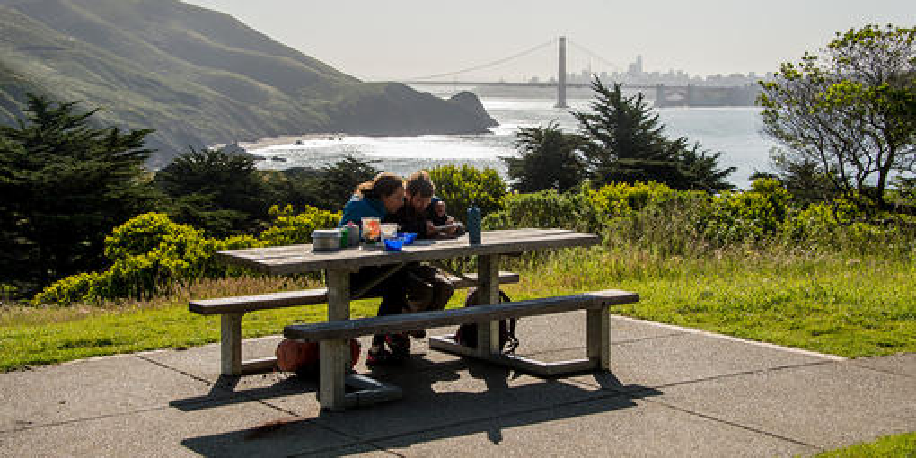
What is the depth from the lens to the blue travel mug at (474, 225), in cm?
581.6
